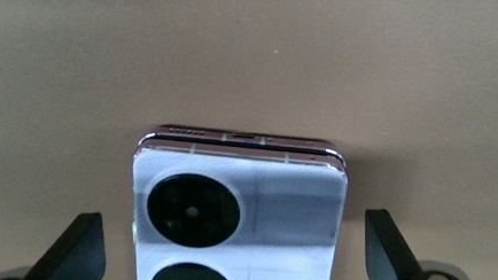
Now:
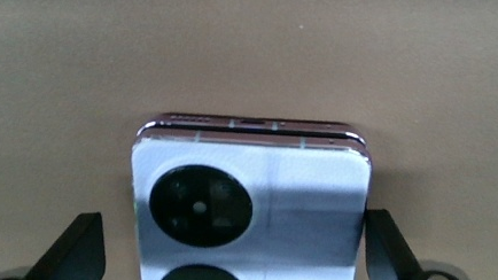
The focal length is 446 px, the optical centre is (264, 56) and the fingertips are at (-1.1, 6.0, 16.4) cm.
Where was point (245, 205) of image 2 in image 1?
[233, 211]
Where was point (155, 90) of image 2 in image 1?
[154, 97]
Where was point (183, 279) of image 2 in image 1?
[174, 276]
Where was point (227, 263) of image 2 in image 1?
[215, 262]
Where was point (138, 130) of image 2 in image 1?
[139, 139]
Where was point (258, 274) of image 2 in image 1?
[243, 273]
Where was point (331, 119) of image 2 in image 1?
[314, 135]
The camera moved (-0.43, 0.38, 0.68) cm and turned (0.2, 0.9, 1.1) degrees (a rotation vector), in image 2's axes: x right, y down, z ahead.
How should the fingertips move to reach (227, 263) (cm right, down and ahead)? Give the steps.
Match in image 1: (215, 262)
Lens distortion: small, but the point shifts too little to triangulate reliably
Depth by eye ~ 14.6 cm
Right of the camera = (x - centre x) * depth / focal length = (227 - 264) * 14.6 / 446 = -1.2 cm
Down from the camera = (y - centre y) * depth / focal length = (263 - 56) * 14.6 / 446 = 6.8 cm
From the fingertips = (right, down, depth) - fingertips = (-1.2, 6.8, 14.6) - (-1.1, 6.0, 16.4) = (-0.1, 0.8, -1.8) cm
Between the fingers? yes
